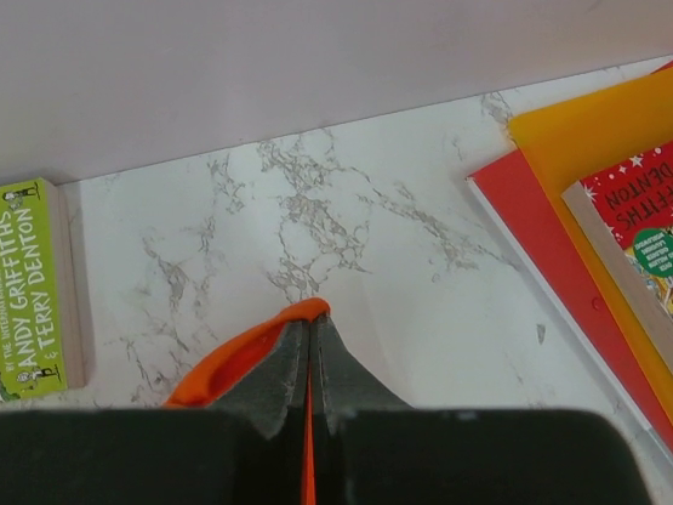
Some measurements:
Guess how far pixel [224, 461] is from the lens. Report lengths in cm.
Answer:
3.2 centimeters
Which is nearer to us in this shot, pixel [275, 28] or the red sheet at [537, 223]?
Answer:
pixel [275, 28]
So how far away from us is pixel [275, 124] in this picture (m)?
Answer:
0.320 meters
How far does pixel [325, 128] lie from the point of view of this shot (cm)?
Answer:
34.1 centimeters
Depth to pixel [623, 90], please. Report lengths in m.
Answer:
0.359 meters
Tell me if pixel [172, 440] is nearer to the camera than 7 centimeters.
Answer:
yep
